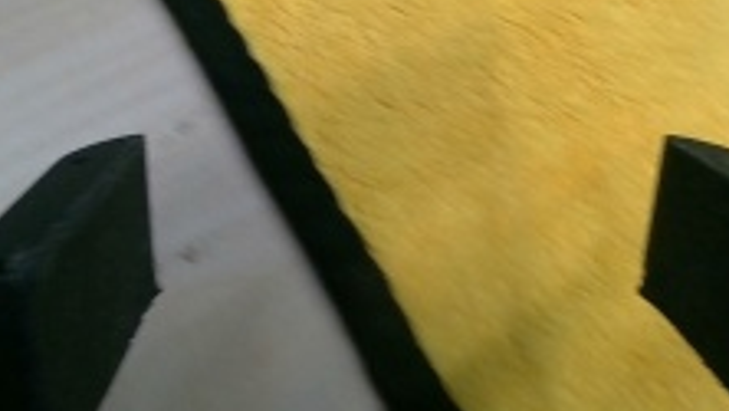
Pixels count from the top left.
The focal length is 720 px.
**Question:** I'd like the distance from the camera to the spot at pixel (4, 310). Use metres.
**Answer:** 0.062 m

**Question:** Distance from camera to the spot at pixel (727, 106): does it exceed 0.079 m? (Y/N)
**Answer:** Y

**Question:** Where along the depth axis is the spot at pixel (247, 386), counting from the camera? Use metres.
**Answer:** 0.120 m

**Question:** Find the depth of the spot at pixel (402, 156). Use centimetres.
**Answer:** 13.9 cm

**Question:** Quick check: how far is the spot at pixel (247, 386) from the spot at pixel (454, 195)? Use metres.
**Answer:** 0.051 m

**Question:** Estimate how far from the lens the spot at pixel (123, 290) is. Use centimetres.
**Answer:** 8.5 cm

